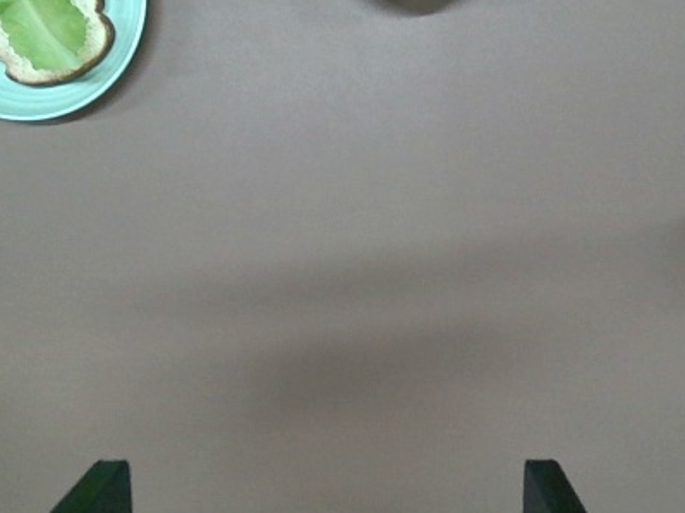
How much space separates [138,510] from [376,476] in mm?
219

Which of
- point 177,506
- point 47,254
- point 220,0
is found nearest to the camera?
point 220,0

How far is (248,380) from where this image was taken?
1.951 ft

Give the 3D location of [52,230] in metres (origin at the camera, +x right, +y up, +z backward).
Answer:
(-0.245, 0.022, -0.572)

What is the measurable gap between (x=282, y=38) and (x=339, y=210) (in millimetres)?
148

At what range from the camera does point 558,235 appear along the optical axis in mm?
562

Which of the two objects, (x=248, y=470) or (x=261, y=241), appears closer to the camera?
(x=261, y=241)

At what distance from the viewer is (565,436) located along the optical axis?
1.963ft

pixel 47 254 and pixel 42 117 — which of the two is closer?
pixel 42 117

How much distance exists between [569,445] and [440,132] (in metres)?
0.305

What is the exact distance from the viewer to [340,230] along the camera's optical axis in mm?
566

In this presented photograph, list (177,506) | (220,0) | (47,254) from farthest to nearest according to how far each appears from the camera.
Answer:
(177,506), (47,254), (220,0)

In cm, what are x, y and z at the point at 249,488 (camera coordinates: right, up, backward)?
(-8.3, -20.9, -61.5)

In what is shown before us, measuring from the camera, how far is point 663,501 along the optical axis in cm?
60.9

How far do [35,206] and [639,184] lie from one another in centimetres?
51.2

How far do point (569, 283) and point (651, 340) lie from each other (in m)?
0.092

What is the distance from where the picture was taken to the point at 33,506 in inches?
24.56

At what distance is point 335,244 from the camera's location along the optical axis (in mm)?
569

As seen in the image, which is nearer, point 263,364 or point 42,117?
point 42,117

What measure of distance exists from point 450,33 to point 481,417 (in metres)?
0.334

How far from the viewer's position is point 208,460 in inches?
24.04

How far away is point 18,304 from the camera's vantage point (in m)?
0.586

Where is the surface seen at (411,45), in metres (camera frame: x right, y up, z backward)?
(0.056, 0.173, -0.534)
